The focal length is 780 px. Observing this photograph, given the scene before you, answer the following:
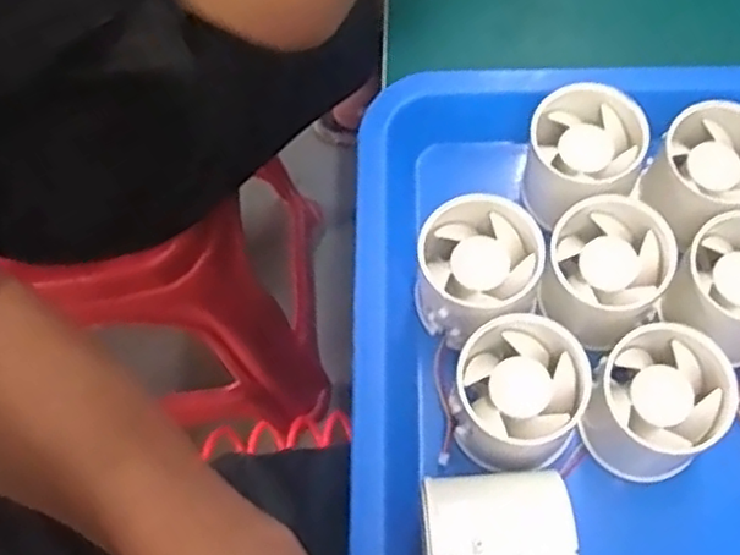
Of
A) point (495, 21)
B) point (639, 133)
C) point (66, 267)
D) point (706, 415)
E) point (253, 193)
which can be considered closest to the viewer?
point (706, 415)

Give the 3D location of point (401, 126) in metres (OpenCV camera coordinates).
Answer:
(0.016, -0.072, 0.372)

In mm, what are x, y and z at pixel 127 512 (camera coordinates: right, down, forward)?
(-78, 78, 273)

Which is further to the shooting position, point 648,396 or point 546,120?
point 546,120

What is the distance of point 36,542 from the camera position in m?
0.42

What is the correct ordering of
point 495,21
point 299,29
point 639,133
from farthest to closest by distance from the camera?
point 495,21 → point 299,29 → point 639,133

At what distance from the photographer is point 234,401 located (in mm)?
985

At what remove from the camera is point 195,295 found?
75.1 centimetres

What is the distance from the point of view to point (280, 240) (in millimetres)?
1274

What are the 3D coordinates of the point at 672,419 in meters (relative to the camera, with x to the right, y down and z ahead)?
(0.118, 0.056, 0.290)

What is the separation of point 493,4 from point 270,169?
0.66 metres

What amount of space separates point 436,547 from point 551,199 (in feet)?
0.51

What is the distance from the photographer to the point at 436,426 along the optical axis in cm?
33.3

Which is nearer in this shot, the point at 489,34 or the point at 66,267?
the point at 489,34

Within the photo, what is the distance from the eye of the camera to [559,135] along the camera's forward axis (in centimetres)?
34.7

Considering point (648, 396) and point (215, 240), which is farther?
point (215, 240)

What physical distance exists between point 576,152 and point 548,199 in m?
0.03

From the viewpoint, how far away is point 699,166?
1.092ft

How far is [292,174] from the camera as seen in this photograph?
1085 millimetres

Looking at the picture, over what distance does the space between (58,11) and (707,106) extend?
0.29 metres

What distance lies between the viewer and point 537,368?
304 millimetres

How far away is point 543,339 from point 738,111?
0.14 meters

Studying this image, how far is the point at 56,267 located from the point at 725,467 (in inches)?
22.00
